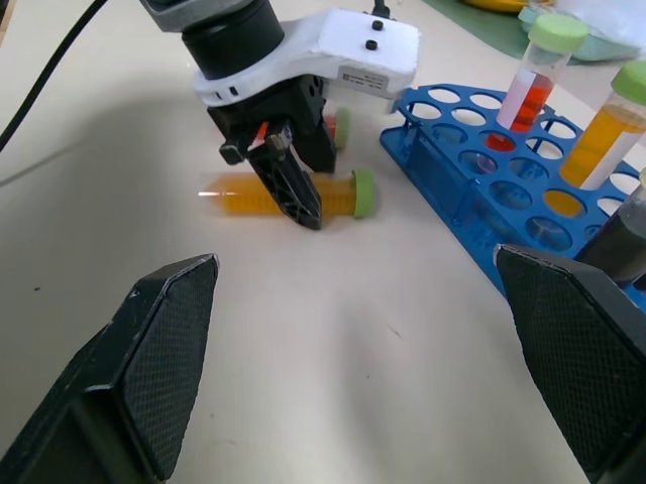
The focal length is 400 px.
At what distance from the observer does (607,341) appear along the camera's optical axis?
0.062 metres

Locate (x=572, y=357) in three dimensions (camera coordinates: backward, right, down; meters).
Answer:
(-0.070, 0.045, 0.021)

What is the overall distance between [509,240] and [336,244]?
0.106 m

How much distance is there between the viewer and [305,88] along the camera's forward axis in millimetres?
206

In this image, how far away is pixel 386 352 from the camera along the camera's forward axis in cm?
21.2

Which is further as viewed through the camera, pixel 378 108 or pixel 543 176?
pixel 543 176

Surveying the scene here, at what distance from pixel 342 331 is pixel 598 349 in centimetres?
16.1

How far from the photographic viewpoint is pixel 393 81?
7.06 inches

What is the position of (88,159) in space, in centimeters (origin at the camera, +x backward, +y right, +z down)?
(-28.6, -17.0, -5.8)

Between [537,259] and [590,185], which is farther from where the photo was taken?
[590,185]

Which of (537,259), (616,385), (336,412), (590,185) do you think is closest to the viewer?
(616,385)

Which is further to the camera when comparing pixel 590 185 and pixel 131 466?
pixel 590 185

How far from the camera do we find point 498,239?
252 millimetres

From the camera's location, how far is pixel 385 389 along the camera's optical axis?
7.78 inches

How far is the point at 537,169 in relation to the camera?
27.9 centimetres

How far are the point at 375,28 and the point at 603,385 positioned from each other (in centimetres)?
17.8

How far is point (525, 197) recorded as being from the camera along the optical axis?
25.8 cm

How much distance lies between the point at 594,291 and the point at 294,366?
0.514 feet

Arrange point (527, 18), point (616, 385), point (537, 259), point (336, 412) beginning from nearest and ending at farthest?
point (616, 385)
point (537, 259)
point (336, 412)
point (527, 18)

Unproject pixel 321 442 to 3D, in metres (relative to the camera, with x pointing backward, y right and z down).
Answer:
(-0.177, 0.000, 0.091)

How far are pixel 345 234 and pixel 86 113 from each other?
23.9 cm

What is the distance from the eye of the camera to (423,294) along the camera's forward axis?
0.242 meters

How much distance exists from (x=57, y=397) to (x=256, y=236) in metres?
0.203
